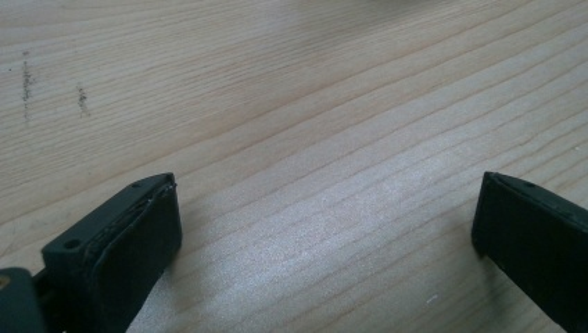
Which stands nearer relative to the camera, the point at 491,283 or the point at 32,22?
the point at 491,283

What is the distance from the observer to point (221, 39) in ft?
0.46

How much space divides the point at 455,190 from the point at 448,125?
29 mm

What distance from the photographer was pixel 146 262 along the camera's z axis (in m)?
0.07

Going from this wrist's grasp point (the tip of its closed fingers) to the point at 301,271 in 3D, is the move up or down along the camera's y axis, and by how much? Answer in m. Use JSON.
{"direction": "down", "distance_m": 0.029}

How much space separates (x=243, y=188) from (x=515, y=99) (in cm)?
12.6

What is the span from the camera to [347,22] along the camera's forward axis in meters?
0.15

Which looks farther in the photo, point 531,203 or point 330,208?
point 330,208

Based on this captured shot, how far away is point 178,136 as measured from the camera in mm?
118

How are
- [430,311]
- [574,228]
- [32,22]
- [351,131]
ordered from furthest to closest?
[32,22], [351,131], [430,311], [574,228]

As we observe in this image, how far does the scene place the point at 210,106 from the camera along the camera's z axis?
0.12m

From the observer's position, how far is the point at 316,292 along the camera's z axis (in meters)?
0.10

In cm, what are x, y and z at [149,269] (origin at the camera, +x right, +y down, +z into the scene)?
(-3.5, 2.5, 7.2)

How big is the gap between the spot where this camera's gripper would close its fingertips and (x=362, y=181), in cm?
1.6

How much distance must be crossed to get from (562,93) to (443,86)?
0.06 meters

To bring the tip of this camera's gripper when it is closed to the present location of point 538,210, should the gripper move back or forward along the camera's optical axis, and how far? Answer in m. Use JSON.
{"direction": "back", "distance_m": 0.043}

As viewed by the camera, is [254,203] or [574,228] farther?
[254,203]

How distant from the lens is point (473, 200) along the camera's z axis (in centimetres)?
11.4

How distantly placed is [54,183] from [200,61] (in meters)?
0.07

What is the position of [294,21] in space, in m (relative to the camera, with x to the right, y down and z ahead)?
(0.001, -0.071, 0.147)

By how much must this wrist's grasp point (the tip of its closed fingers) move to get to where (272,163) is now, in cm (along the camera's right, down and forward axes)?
(-1.8, -0.8, 0.3)

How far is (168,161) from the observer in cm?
11.4

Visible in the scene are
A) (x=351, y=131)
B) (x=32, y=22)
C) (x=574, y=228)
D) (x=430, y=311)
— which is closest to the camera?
(x=574, y=228)

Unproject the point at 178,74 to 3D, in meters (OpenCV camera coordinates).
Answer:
(-0.050, -0.040, 0.131)

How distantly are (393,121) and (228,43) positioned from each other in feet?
0.27

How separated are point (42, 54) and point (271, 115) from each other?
10.9cm

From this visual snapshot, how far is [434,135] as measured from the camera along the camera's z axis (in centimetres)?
12.4
